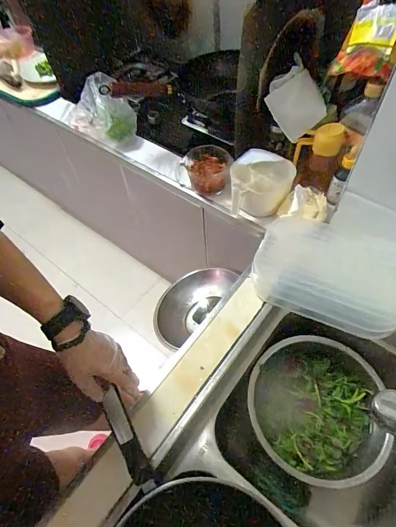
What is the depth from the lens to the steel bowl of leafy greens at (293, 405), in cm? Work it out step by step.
Opposite edges: (317, 336), (317, 487)
Physical size parallel to the image plane ≈ 31.3 cm
Size in the image = 487 - 336 = 151 px
Focal length ≈ 320 px
Depth = focal length · physical size / size in the image = 320 · 31.3 / 151 = 66.3 cm
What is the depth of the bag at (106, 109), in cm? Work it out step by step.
Opposite edges: (75, 105), (135, 134)
Physical size parallel to the image plane ≈ 20.6 cm
Size in the image = √((135 - 75)² + (134 - 105)²) = 67 px
Depth = focal length · physical size / size in the image = 320 · 20.6 / 67 = 98.4 cm
